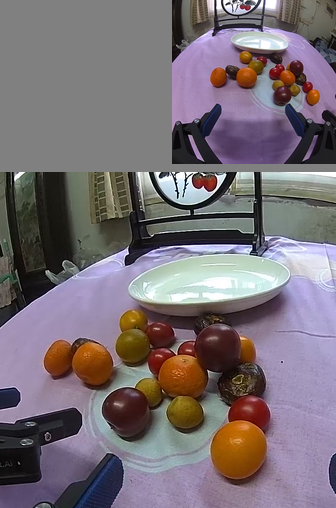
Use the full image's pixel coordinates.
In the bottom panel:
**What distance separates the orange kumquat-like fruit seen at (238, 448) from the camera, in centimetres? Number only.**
13.9

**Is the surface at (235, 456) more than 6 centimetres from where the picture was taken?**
Yes

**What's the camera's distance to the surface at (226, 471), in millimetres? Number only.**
141

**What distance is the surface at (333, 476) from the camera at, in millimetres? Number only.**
83

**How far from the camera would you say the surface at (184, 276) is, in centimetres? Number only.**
48.2

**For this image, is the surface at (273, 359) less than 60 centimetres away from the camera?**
Yes

